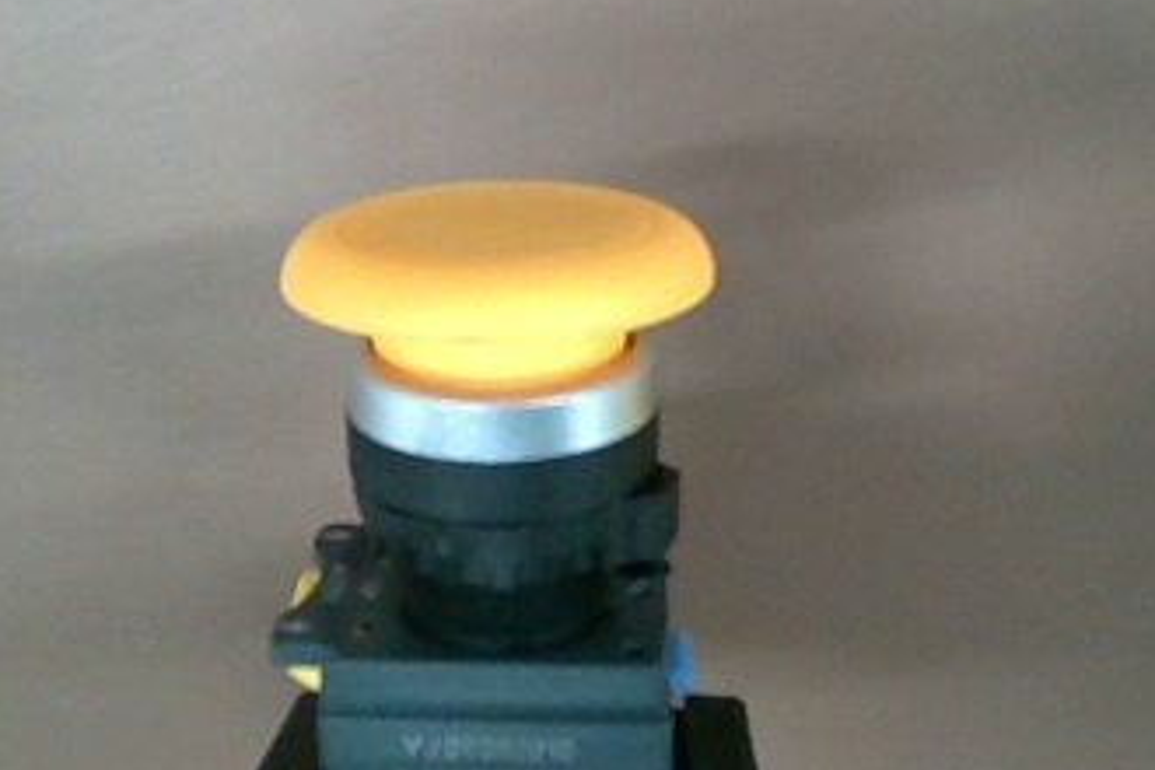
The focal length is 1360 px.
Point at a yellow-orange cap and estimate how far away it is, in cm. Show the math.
Position in the image: (495, 288)
Edge pixels: (281, 287), (708, 287)
Size in pixels = 708 - 281 = 427 px
True size ≈ 3.9 cm
Depth = focal length × true size / size in pixels = 1360 × 3.9 / 427 = 12.4 cm
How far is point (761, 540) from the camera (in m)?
0.214
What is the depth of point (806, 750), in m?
0.223
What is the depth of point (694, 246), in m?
0.126
